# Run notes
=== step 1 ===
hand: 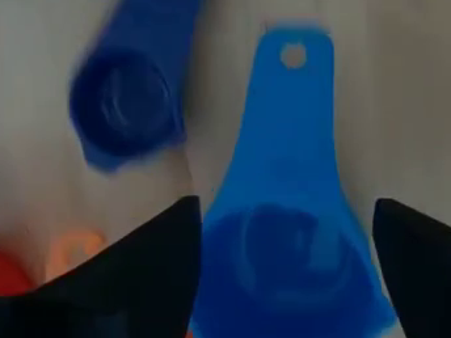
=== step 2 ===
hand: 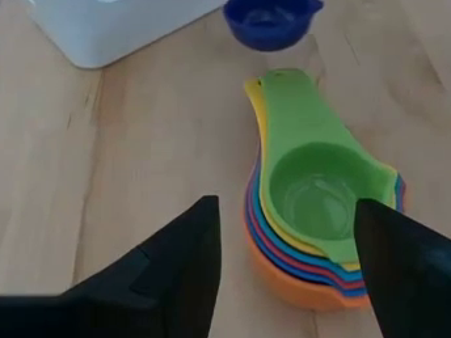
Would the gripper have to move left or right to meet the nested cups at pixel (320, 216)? right
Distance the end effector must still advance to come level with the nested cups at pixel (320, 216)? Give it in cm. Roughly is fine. 10 cm
